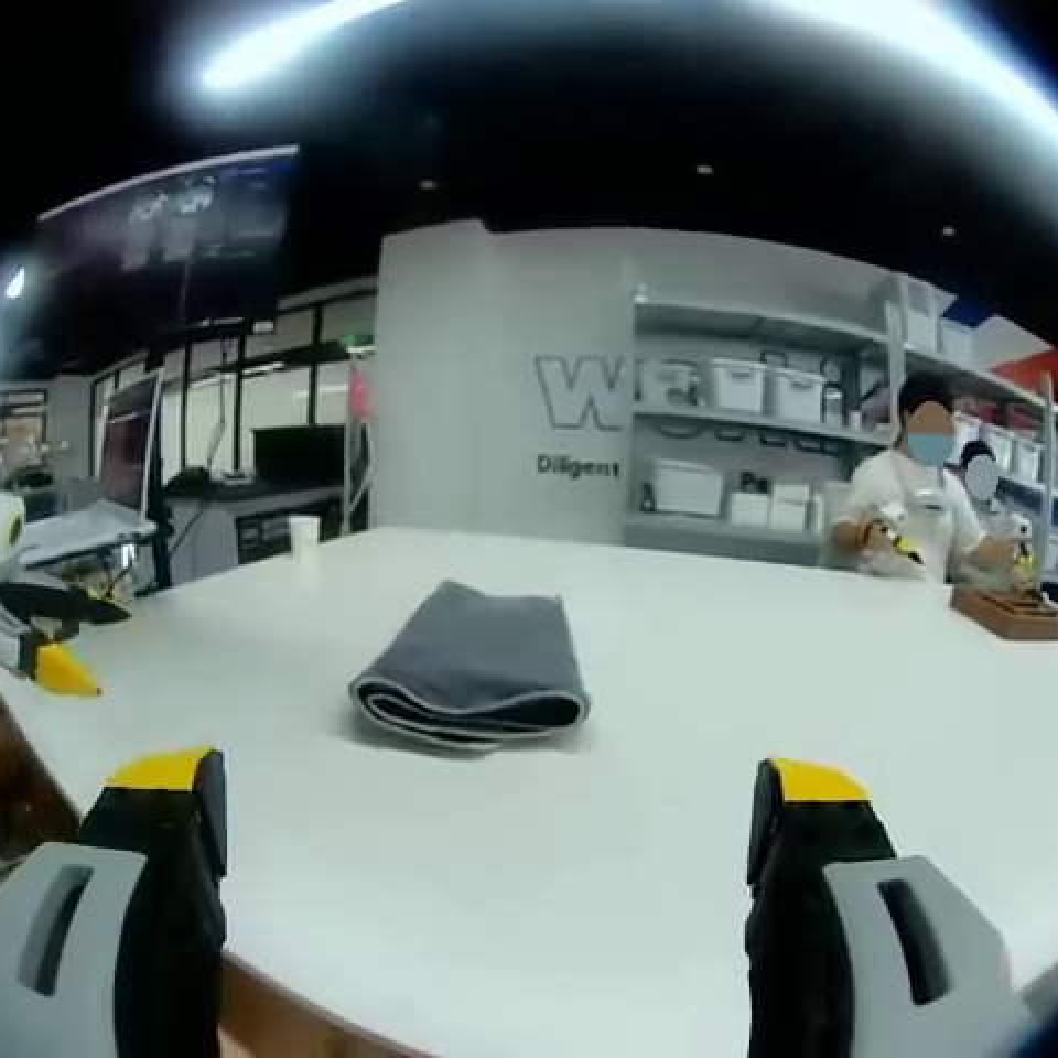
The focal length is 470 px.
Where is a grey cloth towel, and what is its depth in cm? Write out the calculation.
Pixel: (477, 673)
Opposite edges: (385, 654), (581, 685)
Apparent size = sqrt((581 - 385)**2 + (685 - 654)**2) = 198 px
True size ~ 18.9 cm
Depth = focal length * true size / apparent size = 470 * 18.9 / 198 = 44.9 cm
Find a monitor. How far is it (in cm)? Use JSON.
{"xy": [128, 430], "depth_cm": 61.9}
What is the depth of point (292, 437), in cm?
335.1
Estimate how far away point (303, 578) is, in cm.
83.4
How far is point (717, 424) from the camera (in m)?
2.482
